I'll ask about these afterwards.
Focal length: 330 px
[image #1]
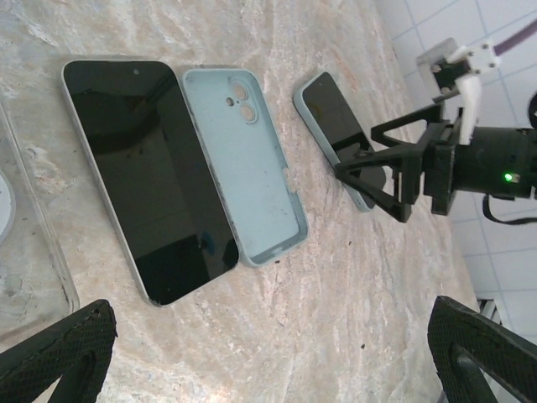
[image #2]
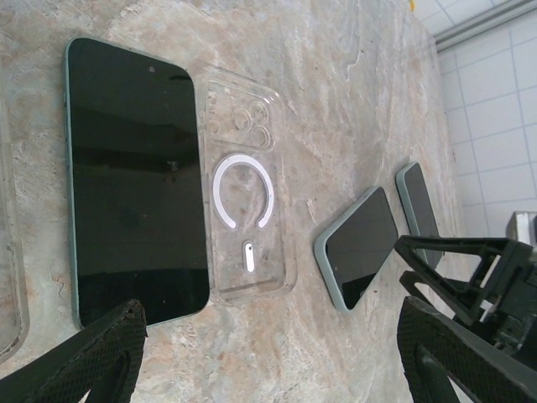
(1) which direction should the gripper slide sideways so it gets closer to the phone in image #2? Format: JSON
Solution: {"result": "left"}
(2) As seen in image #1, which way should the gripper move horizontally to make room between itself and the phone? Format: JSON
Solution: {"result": "right"}
